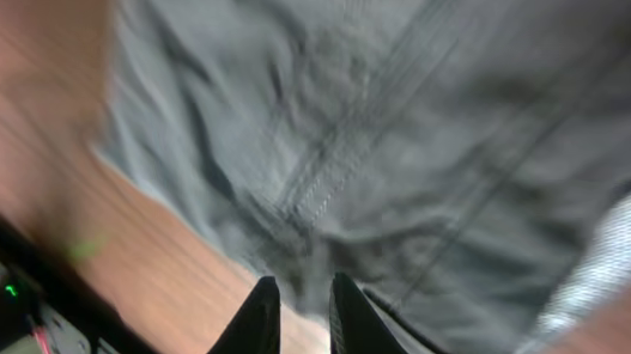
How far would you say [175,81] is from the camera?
0.235 meters

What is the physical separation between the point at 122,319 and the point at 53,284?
8.8 centimetres

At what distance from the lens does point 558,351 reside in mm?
185

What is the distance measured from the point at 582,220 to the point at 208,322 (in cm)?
24.8

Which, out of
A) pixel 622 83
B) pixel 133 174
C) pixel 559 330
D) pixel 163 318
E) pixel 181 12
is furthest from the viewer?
pixel 163 318

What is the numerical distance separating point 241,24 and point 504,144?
0.142 metres

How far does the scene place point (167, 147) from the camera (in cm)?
25.6

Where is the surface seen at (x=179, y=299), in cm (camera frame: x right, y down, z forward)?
(-10.6, 9.5, 30.0)

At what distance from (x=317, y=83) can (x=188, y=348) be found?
9.63 inches

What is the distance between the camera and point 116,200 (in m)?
0.297

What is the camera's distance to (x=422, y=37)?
16.8 centimetres

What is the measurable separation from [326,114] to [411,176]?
2.06 inches

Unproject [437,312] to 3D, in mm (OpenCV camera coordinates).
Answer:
(63, 71, 206)

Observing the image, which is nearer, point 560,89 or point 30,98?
point 560,89

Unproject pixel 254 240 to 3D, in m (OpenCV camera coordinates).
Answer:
(-0.039, 0.040, 0.247)

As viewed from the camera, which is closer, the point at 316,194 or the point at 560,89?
the point at 560,89

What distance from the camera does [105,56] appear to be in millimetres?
255

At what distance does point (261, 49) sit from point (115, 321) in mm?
294

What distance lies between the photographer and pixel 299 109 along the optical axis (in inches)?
8.04

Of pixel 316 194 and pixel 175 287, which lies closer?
pixel 316 194

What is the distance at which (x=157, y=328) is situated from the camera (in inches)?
12.83

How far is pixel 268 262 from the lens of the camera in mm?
247

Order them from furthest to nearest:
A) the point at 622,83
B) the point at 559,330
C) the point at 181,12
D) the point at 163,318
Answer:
the point at 163,318
the point at 181,12
the point at 559,330
the point at 622,83
